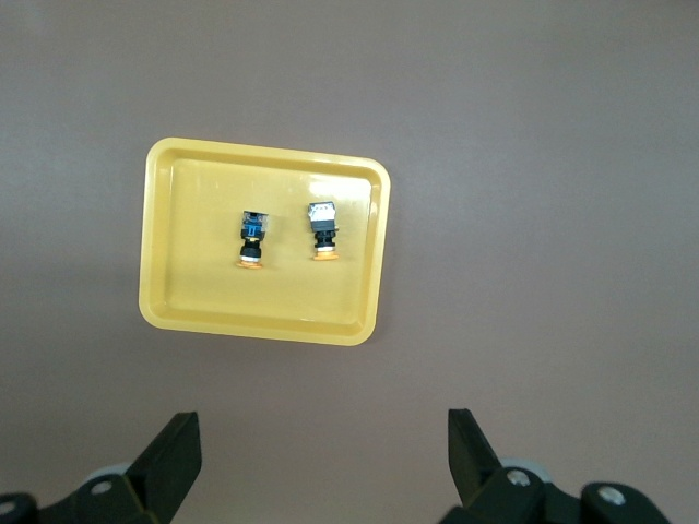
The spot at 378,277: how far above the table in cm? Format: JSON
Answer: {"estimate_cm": 2.3}
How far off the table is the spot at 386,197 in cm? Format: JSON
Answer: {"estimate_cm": 2.2}
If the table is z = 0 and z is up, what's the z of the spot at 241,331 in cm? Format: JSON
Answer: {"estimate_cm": 2.3}
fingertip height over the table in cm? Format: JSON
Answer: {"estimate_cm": 45.1}
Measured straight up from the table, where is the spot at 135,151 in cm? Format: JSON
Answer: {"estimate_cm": 0.0}
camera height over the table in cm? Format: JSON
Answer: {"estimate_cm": 60.9}
